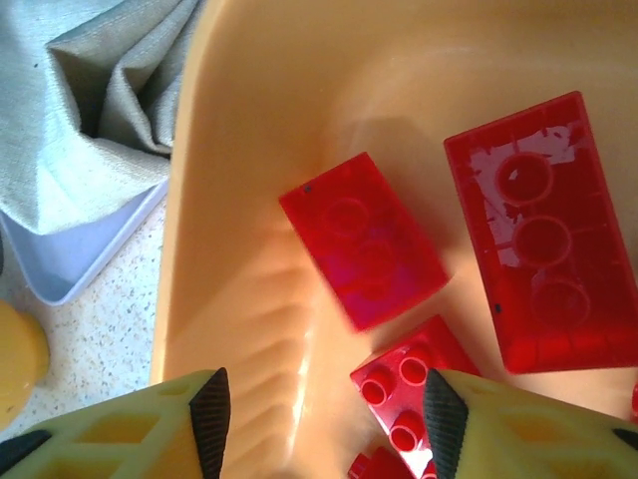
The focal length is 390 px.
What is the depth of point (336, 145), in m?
0.131
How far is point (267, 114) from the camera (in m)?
0.107
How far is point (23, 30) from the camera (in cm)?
20.4
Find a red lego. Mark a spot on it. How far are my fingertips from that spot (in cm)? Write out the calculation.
Where the fingertips would meet: pixel (326, 388), depth ≈ 9.3 cm
Red lego: pixel (550, 251), depth ≈ 9.2 cm
Forward = object depth - fingertip depth = 9.2 - 9.3 = -0.1 cm
Right of the fingertips ≈ 5.4 cm
Down from the fingertips ≈ -3.3 cm
Distance = √(forward² + right² + down²) = √((-0.1)² + 5.4² + (-3.3)²) = 6.3 cm
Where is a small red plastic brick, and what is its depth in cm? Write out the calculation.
Position in the image: (380, 263)
Edge pixels: (324, 173), (407, 309)
Apparent span = √((407 - 324)² + (309 - 173)²) = 159 px
Physical span ≈ 4.8 cm
Depth = focal length × physical span / apparent span = 390 × 4.8 / 159 = 11.8 cm
